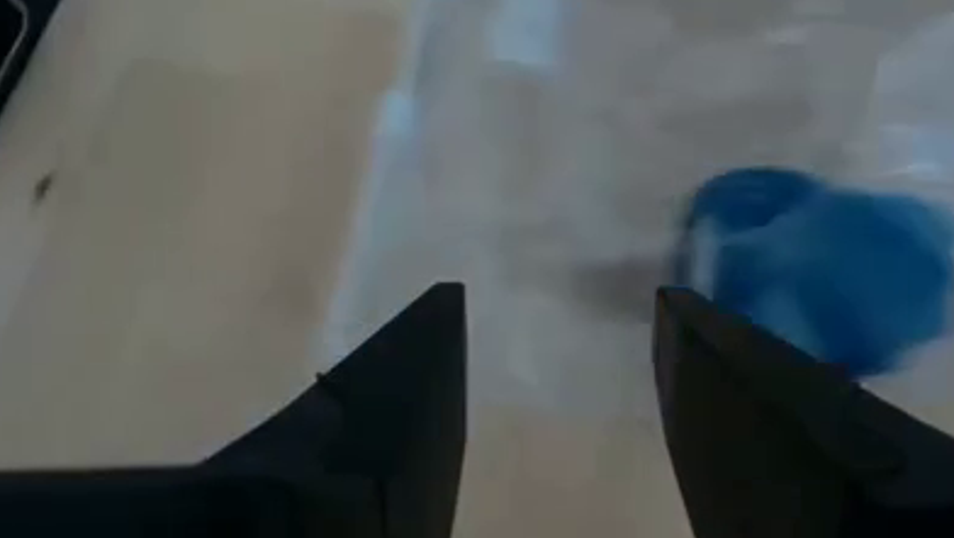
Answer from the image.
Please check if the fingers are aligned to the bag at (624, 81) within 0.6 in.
Nope
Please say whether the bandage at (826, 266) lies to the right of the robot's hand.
Yep
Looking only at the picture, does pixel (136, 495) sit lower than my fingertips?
Yep
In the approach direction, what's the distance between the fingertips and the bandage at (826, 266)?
7.4 cm
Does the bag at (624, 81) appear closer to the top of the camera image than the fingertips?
Yep
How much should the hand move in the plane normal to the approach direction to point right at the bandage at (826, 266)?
7.1 cm right; 3.0 cm down
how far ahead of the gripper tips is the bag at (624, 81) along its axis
15.2 cm
